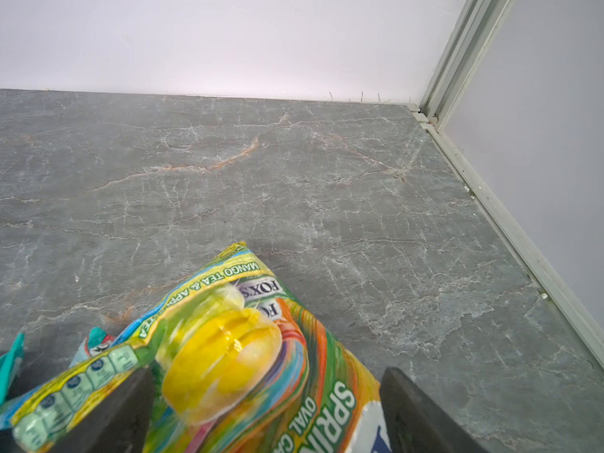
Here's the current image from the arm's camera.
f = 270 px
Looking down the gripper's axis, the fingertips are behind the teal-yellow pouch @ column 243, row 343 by 1.5 cm.
